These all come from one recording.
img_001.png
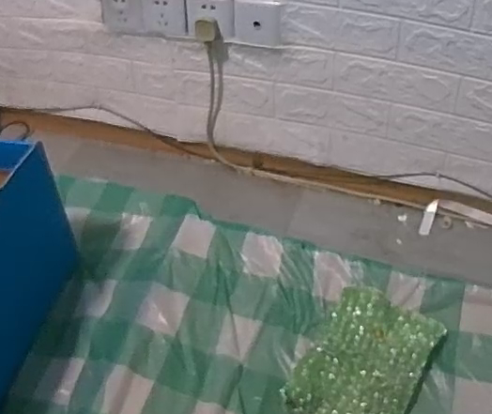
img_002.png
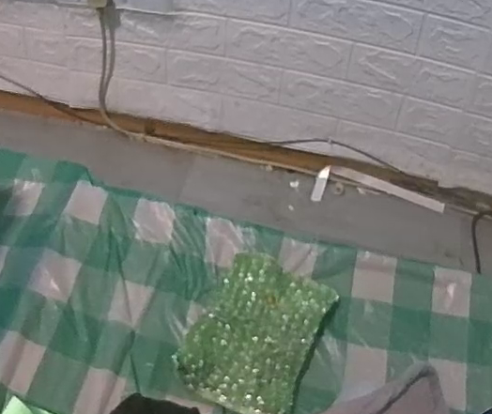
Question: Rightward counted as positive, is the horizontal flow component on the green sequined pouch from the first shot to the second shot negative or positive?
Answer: negative

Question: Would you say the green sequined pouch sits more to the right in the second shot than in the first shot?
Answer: no

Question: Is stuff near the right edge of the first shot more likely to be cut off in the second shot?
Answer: no

